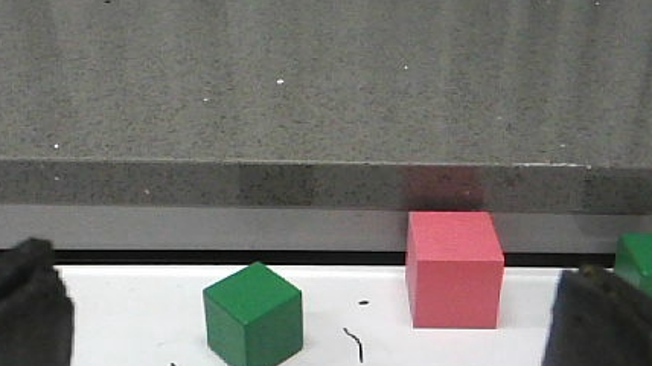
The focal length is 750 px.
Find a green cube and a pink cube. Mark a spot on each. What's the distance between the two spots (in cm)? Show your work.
Green cube: at (253, 308), depth ≈ 47.7 cm
Pink cube: at (456, 260), depth ≈ 50.5 cm
Difference across the image ≈ 13.7 cm
Depth difference = 50.5 - 47.7 = 2.8 cm
Distance = √(difference across the image² + depth difference²) = √(13.7² + 2.8²) = 14.0 cm
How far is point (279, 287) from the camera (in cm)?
49.5
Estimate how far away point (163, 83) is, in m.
0.684
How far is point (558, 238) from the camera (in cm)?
58.3
